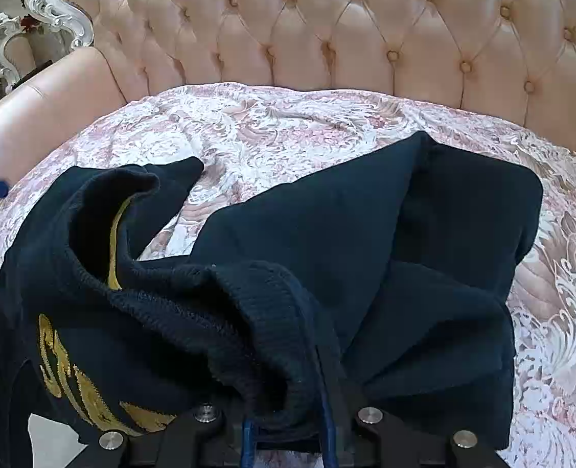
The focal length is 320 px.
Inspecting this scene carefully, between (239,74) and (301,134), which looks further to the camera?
(239,74)

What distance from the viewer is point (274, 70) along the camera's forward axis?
0.600 metres

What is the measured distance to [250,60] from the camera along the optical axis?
600 mm

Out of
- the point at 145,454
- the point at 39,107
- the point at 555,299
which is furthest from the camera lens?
the point at 39,107

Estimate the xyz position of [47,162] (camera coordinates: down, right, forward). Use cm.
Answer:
(-16.7, -50.1, 51.1)

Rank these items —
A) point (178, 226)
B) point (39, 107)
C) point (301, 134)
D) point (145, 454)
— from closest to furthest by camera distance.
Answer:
point (145, 454) < point (178, 226) < point (301, 134) < point (39, 107)

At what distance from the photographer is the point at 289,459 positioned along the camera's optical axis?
0.156 meters

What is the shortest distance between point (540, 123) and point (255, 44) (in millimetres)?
590

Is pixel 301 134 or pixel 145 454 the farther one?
pixel 301 134

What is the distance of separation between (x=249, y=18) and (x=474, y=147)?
19.33 inches

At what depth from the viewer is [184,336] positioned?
0.296 feet

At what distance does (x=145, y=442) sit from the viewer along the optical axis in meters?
0.062

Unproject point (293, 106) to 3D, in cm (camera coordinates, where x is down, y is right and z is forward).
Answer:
(-20.5, 0.8, 47.8)

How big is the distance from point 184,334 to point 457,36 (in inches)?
23.86

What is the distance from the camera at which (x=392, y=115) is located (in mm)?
427

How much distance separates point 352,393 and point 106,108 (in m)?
0.895

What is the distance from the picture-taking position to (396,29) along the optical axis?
1.477 ft

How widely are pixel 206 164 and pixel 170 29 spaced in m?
0.478

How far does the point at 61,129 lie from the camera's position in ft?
2.015

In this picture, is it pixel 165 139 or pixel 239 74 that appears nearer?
pixel 165 139

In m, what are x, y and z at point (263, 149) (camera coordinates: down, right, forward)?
(-0.108, -0.031, 0.393)

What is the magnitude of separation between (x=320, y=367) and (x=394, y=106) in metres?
0.452

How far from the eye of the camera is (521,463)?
11.0 centimetres
